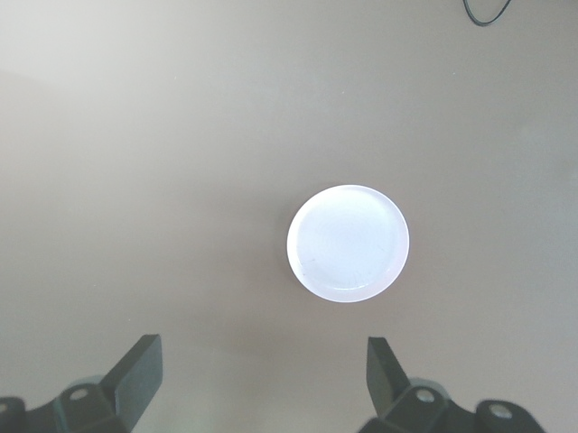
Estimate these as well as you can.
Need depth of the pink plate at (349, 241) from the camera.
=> ~53.9 centimeters
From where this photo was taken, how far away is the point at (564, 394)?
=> ~60.4 centimeters
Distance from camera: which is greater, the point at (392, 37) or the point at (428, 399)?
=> the point at (392, 37)
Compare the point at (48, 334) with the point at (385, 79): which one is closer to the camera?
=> the point at (385, 79)
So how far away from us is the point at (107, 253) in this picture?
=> ~55.1 centimeters
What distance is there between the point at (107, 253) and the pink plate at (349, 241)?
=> ~38.2 centimeters
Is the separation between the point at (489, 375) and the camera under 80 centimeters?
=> yes
